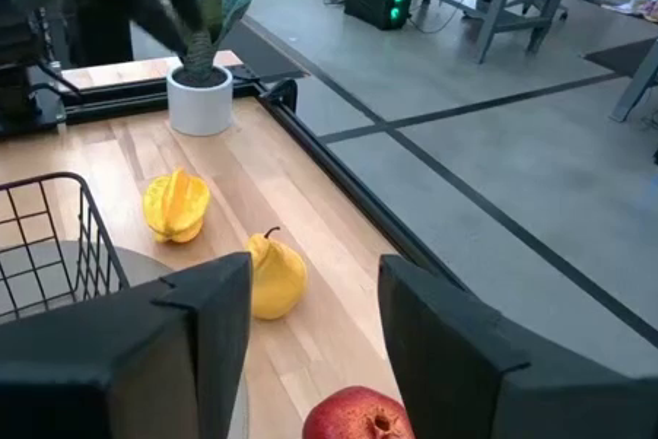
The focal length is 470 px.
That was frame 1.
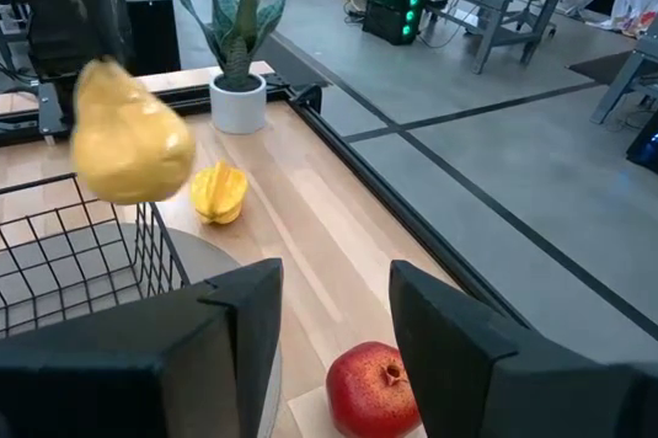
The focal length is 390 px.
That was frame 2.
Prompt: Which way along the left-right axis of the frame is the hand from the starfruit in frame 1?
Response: Right.

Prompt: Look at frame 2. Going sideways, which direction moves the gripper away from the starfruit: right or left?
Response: Right.

